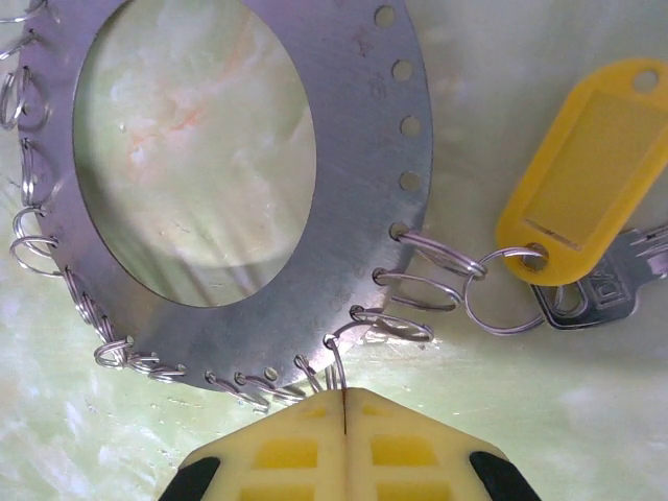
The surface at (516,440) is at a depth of 0.112 m.
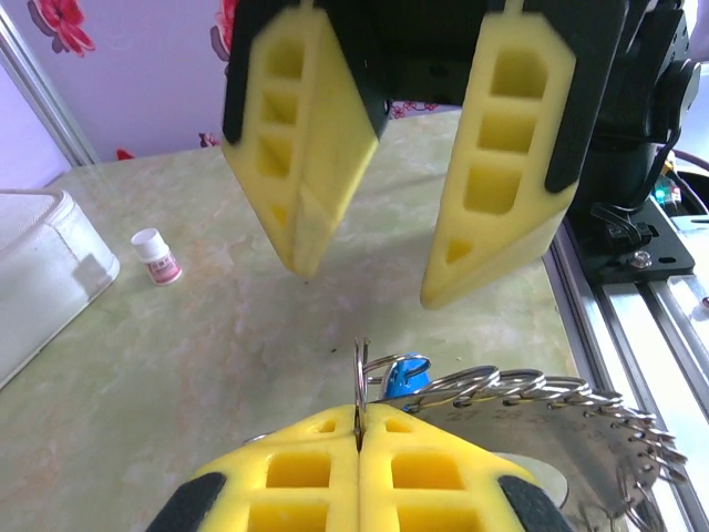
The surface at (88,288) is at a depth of 0.418 m.
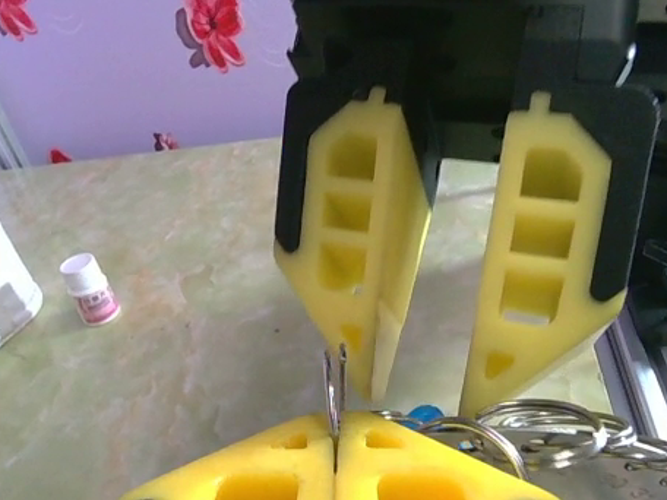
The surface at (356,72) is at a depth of 0.124 m.
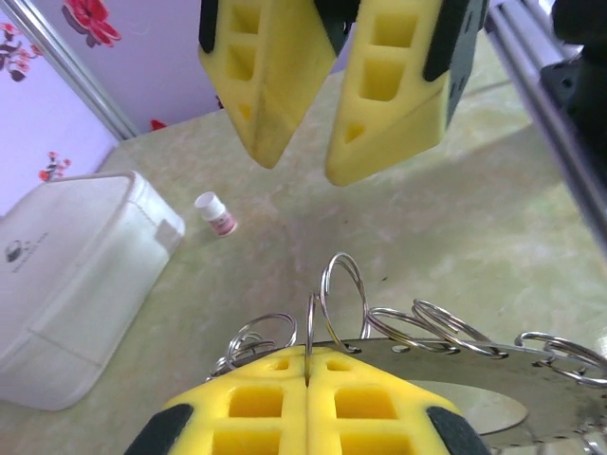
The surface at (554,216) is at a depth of 0.303 m.
